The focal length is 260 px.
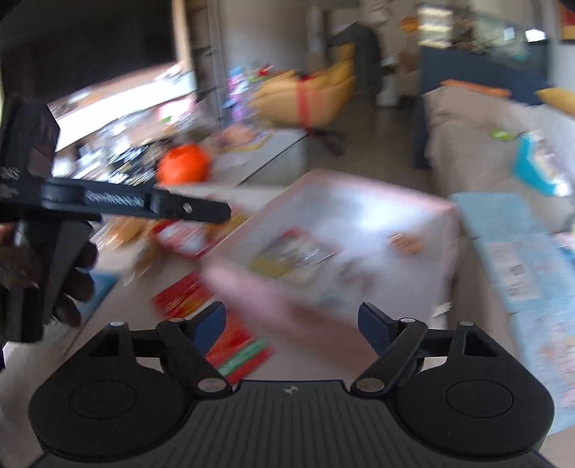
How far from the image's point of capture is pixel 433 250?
0.295 m

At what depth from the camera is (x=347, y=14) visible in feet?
12.954

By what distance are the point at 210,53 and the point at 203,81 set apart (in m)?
0.335

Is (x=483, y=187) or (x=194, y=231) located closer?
(x=194, y=231)

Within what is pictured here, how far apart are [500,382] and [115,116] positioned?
229.5cm

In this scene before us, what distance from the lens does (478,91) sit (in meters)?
1.099

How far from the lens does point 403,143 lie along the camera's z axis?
215.5 cm

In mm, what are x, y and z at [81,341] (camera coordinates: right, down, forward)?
(-243, 116, 223)

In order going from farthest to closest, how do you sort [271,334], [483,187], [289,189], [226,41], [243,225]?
[226,41]
[483,187]
[289,189]
[243,225]
[271,334]

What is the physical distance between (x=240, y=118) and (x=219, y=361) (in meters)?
3.232

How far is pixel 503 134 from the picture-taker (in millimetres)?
962

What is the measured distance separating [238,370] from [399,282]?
0.187 metres

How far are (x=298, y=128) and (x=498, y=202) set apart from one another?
1.514 meters

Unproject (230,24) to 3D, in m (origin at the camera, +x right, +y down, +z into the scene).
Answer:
(-0.738, -2.626, 2.404)

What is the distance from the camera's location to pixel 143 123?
754 millimetres

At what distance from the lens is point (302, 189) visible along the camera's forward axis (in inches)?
13.44

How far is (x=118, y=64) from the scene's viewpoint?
1411 millimetres

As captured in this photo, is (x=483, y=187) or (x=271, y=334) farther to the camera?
(x=483, y=187)

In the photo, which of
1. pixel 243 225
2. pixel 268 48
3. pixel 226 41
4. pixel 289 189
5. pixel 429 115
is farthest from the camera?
pixel 268 48

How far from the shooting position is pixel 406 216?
31.0 centimetres

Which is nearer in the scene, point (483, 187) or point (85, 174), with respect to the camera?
point (483, 187)

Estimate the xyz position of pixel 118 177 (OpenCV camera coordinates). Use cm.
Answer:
(-54.7, -20.2, 70.4)

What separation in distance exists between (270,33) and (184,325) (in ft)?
14.097
